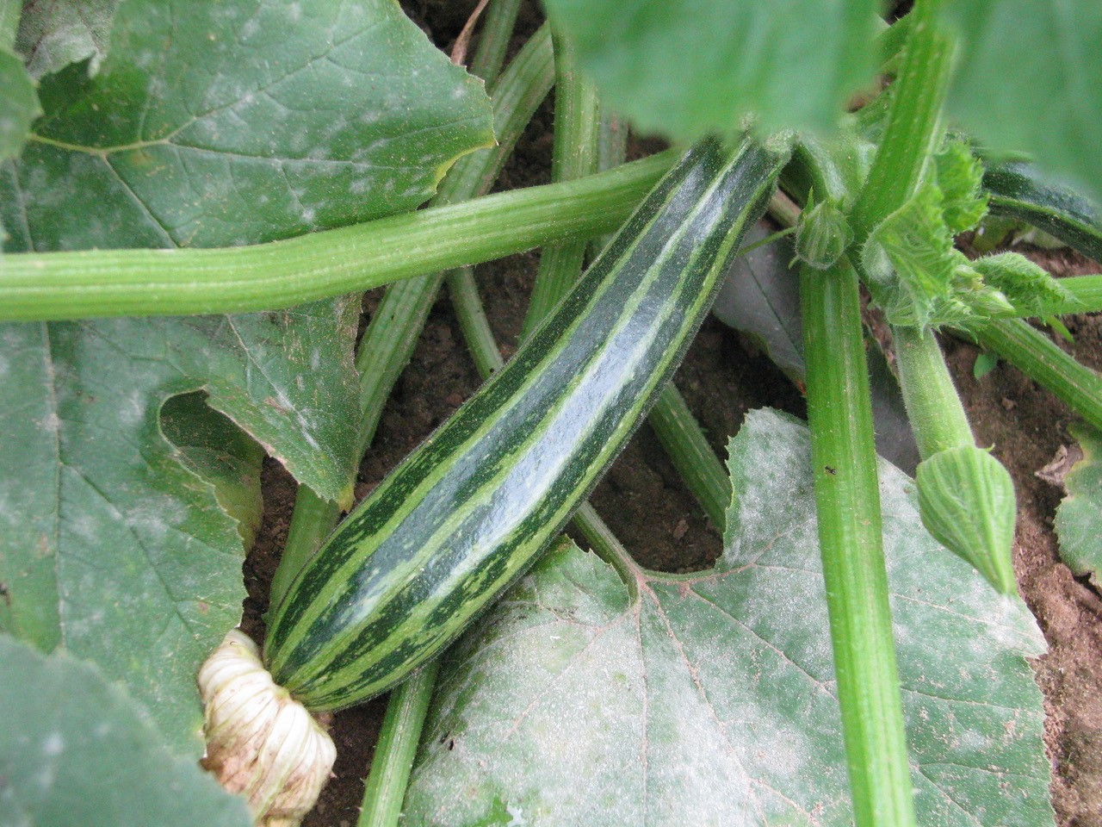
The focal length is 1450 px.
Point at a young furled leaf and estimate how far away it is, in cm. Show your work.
Position in the image: (912, 259)
Opposite edges: (900, 323), (925, 184)
Size in the image = sqrt((925 - 900)^2 + (323 - 184)^2) = 141 px
Real size: about 3.6 cm
Depth = focal length * real size / size in the image = 1450 * 3.6 / 141 = 37.0 cm
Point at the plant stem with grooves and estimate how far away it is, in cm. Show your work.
Position in the image: (565, 169)
Opposite edges: (524, 338), (566, 43)
Size in the image = sqrt((566 - 524)^2 + (338 - 43)^2) = 298 px
Real size: about 9.9 cm
Depth = focal length * real size / size in the image = 1450 * 9.9 / 298 = 48.2 cm
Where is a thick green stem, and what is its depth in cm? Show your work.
Position in the image: (419, 295)
Opposite edges: (274, 609), (542, 31)
Size in the image = sqrt((542 - 274)^2 + (609 - 31)^2) = 637 px
Real size: about 21.2 cm
Depth = focal length * real size / size in the image = 1450 * 21.2 / 637 = 48.3 cm
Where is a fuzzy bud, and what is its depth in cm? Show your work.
Position in the image: (822, 234)
Opposite edges: (817, 269), (827, 200)
Size in the image = sqrt((827 - 817)^2 + (269 - 200)^2) = 70 px
Real size: about 2.0 cm
Depth = focal length * real size / size in the image = 1450 * 2.0 / 70 = 41.4 cm
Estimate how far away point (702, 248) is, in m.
0.421
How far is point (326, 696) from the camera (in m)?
0.403
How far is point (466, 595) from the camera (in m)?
0.398
